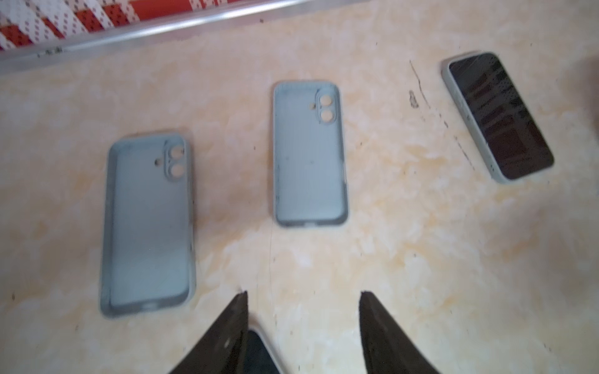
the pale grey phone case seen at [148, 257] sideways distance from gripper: 138 mm left.
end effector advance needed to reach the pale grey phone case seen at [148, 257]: 81 mm.
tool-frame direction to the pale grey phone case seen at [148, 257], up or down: Down.
